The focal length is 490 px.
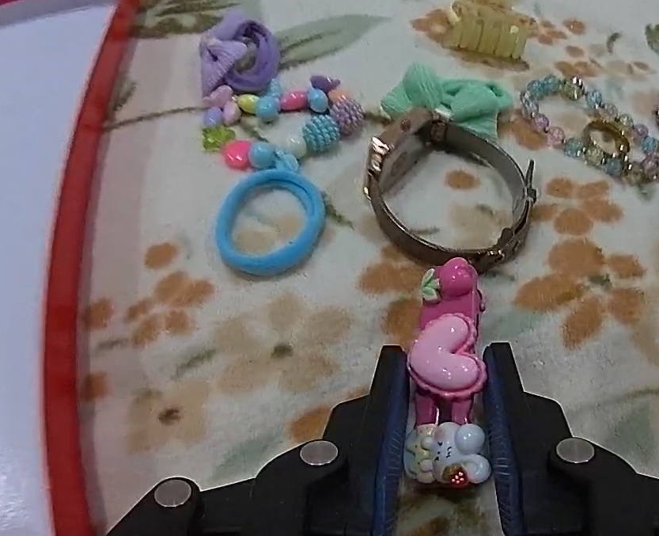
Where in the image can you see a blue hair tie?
(270, 226)

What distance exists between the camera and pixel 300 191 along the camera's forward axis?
16.5 cm

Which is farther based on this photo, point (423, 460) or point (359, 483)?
point (423, 460)

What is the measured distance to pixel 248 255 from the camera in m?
0.151

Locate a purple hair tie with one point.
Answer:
(238, 55)

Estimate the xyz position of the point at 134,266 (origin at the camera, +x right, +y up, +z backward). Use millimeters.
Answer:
(-65, 0, -155)

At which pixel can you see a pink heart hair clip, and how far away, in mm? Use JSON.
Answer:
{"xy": [448, 367], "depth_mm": 113}

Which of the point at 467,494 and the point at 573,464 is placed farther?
the point at 467,494

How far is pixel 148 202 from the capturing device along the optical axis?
0.551 ft

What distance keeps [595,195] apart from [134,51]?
8.55 inches

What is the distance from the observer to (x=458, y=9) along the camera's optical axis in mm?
211

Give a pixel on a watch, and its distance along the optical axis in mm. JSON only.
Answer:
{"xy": [450, 193], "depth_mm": 165}

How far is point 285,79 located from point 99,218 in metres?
0.097

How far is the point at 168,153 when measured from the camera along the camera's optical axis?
0.180 m

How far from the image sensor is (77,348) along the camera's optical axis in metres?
0.141

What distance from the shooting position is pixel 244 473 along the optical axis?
0.122 meters

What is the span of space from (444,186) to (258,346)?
8.3 centimetres

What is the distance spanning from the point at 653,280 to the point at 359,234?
104 millimetres

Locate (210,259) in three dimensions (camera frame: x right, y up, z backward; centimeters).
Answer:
(-3.9, 0.2, -15.6)

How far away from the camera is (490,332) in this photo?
139 mm

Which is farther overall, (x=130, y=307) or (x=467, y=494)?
(x=130, y=307)

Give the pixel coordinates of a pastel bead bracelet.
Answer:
(588, 130)

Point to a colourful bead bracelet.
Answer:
[288, 126]
